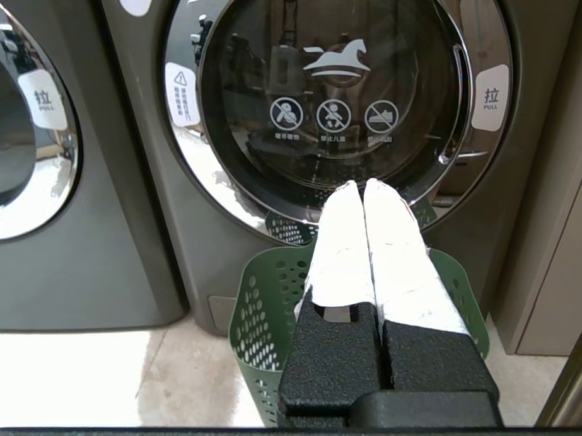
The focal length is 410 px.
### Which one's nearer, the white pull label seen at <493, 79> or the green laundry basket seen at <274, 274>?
the white pull label

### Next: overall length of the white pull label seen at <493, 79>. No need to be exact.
approximately 9 cm

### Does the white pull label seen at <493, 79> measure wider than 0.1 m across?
nope

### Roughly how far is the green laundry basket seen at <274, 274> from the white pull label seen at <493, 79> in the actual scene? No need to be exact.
approximately 49 cm

